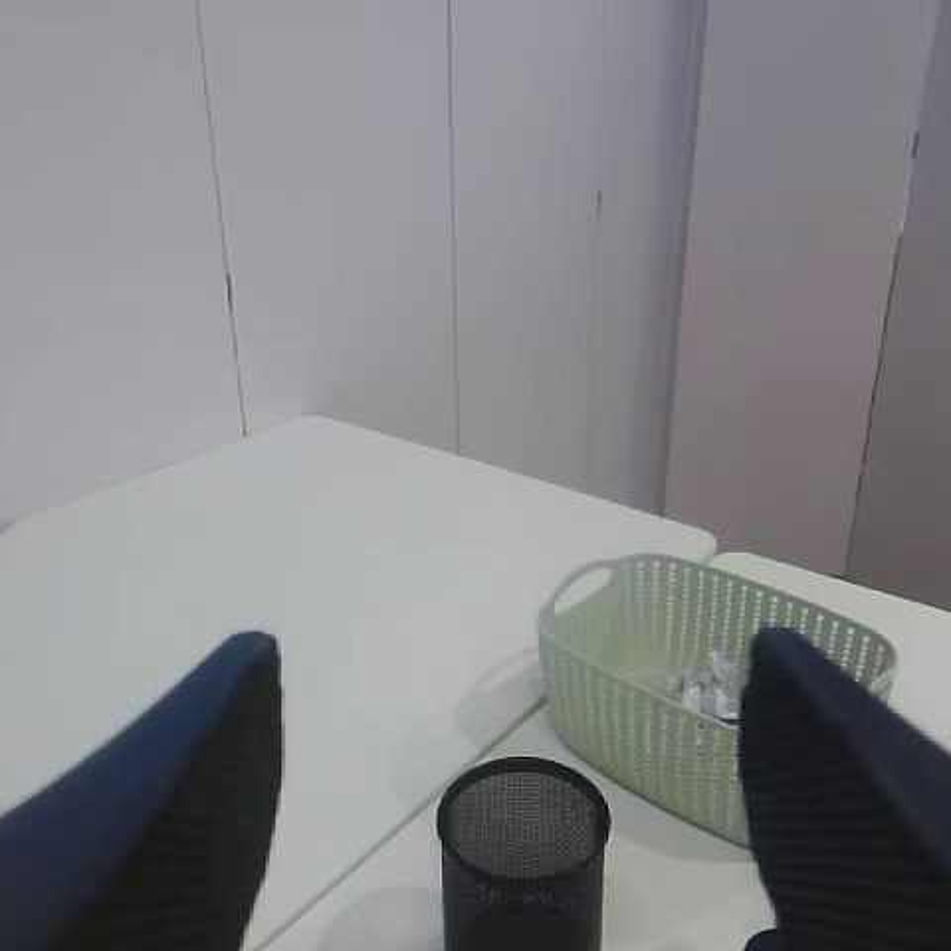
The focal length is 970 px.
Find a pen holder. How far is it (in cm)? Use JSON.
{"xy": [524, 854], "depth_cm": 53.4}
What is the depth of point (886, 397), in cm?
198.9
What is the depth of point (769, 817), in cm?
10.9
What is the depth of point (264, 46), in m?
1.155
